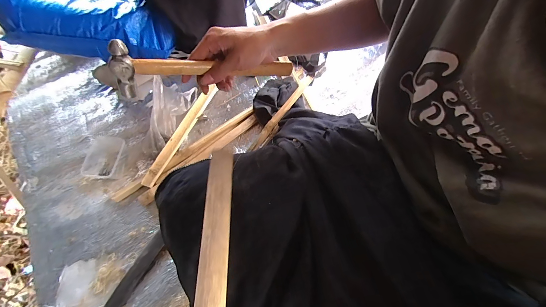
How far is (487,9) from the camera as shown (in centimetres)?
18.0

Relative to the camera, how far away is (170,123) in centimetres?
59.4

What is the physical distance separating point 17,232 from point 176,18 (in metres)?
1.154

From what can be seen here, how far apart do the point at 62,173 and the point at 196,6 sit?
539 millimetres

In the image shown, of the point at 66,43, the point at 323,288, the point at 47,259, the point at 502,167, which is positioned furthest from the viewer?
the point at 66,43

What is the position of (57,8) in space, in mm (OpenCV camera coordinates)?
(-497, -333, 536)

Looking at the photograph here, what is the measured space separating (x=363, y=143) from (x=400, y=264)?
179 mm

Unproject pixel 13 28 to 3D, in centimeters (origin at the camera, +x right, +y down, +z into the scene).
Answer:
(-56.4, -27.3, 50.7)

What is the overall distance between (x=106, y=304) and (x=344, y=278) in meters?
0.466

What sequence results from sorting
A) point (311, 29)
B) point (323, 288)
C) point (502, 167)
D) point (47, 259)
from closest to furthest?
point (502, 167) → point (323, 288) → point (311, 29) → point (47, 259)

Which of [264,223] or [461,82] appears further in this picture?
[264,223]

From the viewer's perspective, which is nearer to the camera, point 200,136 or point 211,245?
point 211,245

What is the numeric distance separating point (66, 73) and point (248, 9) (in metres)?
0.641

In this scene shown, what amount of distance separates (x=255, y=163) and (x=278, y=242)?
11.4 centimetres

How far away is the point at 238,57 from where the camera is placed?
334mm

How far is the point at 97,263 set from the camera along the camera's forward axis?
490 millimetres

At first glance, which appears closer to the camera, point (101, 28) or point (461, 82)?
point (461, 82)

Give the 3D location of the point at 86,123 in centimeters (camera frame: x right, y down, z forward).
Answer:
(-52.7, -8.5, 65.7)

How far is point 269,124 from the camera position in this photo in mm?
599

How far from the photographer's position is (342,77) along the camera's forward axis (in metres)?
0.688

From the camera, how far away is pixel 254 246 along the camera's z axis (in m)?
0.310

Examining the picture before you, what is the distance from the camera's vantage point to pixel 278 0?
2.716 ft

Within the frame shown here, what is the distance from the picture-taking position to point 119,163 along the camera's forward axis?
0.592m
